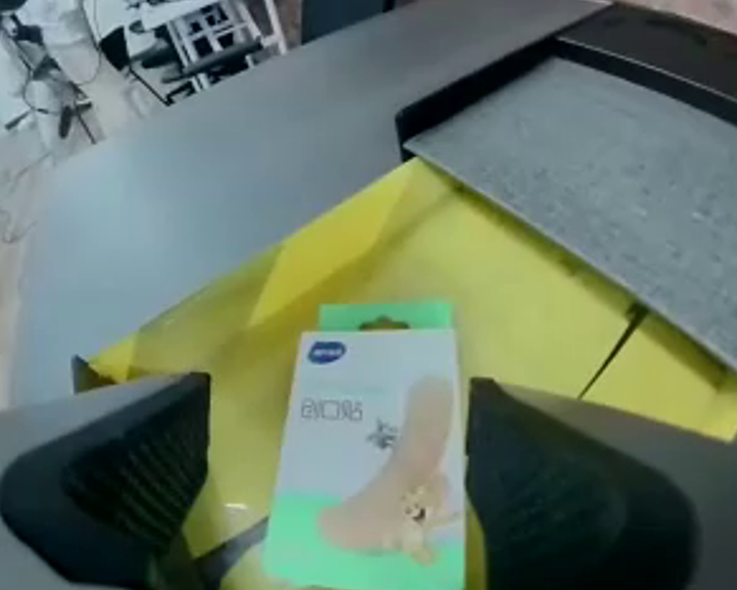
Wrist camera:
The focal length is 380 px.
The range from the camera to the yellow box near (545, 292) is 19.9 cm.
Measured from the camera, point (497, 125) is 19.2 cm away.
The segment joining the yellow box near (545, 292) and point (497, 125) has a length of 9.5 cm.
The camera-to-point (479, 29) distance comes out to 41.7 cm.
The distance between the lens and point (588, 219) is 14.9 cm.
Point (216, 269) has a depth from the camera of 26.0 cm.
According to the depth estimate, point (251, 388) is 20.0 cm from the camera.
